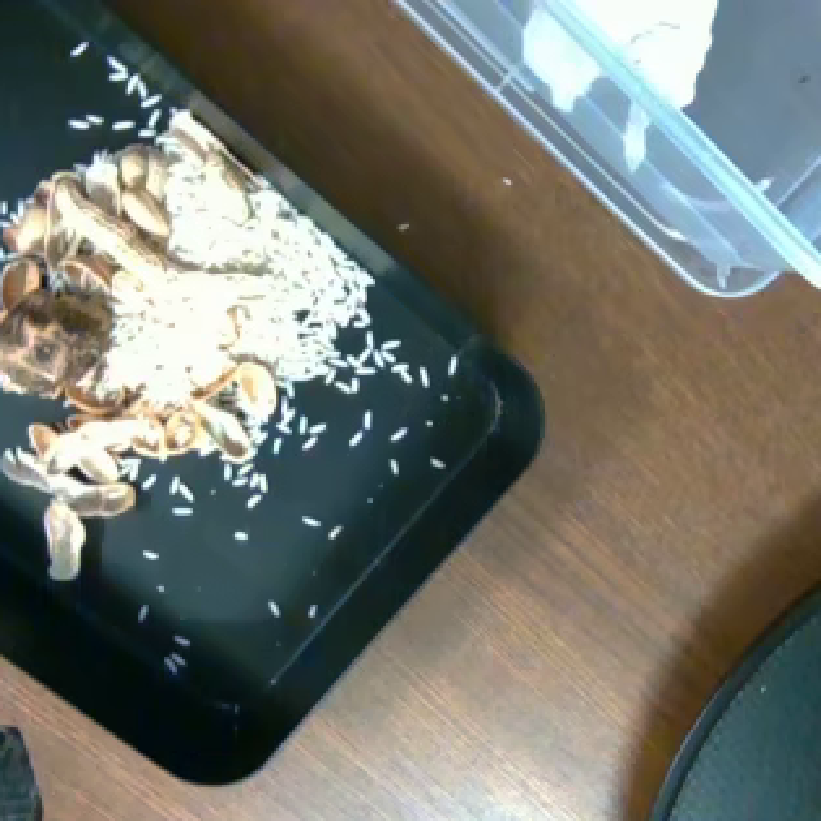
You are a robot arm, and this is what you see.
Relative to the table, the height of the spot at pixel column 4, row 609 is 2.3 cm.
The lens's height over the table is 31.9 cm.
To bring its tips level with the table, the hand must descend 23.2 cm.
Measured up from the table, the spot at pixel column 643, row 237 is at 0.0 cm.
